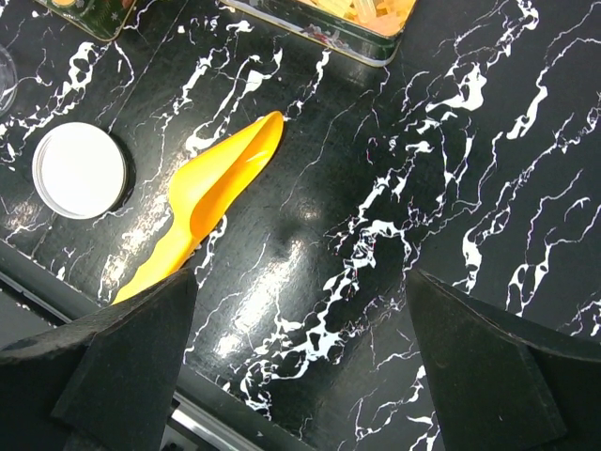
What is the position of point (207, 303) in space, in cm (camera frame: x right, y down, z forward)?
(-9.0, 6.8, 34.0)

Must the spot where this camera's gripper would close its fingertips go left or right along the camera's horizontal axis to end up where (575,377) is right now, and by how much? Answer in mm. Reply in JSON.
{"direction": "right", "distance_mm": 44}

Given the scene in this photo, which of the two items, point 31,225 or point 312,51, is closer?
point 312,51

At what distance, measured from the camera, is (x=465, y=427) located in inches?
3.75

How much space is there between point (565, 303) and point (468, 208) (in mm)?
122

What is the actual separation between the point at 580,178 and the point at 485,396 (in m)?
0.315

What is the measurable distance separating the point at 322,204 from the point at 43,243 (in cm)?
26.7

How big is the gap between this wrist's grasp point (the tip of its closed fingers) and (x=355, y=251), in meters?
0.186

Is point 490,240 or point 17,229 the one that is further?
point 17,229

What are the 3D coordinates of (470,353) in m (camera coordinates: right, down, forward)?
(0.042, 0.031, 0.092)

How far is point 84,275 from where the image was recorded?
0.345 meters

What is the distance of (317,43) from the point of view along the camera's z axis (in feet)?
1.048

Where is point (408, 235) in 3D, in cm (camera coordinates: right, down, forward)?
(9.3, 0.5, 32.6)

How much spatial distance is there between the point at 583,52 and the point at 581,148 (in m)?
0.081

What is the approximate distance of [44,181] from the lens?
33.7 cm

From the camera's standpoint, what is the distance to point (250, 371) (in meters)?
0.342

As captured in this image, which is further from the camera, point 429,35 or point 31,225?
point 31,225

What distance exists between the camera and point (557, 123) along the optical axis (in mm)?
313

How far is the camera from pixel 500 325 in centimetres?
8.7

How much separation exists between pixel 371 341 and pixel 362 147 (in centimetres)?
17.5

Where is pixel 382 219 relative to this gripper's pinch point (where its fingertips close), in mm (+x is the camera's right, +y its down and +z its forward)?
(71, -28, 177)

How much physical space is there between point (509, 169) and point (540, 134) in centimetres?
3.9

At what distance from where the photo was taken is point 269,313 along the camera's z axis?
337mm

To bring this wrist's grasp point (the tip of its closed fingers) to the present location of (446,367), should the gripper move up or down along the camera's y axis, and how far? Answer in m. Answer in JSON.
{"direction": "down", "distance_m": 0.021}

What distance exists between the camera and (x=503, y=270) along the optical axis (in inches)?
12.73
